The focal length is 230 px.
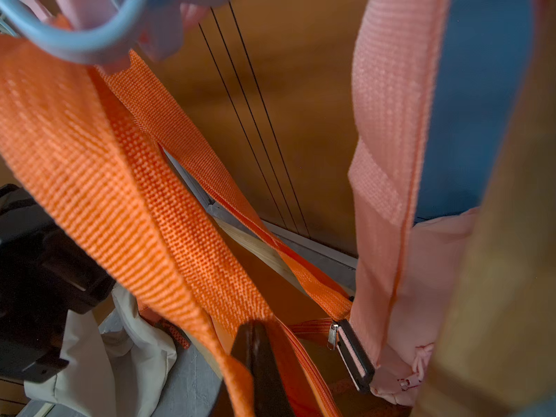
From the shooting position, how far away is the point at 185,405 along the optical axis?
1.374 ft

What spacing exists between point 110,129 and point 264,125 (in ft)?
1.188

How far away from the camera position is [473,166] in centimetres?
27.2

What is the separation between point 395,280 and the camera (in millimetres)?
110

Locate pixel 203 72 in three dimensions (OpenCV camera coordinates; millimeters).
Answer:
(-130, -221, 389)

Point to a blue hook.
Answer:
(76, 39)

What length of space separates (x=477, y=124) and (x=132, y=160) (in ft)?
0.977

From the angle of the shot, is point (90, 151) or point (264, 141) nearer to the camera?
point (90, 151)

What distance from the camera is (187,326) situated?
0.243 feet

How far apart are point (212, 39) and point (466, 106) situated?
32.0 cm

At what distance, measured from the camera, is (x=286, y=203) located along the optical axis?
0.542 m

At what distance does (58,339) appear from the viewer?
4.52 inches

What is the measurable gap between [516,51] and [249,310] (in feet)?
0.862

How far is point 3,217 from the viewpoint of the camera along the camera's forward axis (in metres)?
0.105

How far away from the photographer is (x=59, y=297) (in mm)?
119

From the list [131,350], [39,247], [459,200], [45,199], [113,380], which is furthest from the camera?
[131,350]

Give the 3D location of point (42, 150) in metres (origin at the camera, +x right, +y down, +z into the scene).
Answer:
(-0.058, -0.013, 0.051)

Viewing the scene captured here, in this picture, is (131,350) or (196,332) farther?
(131,350)
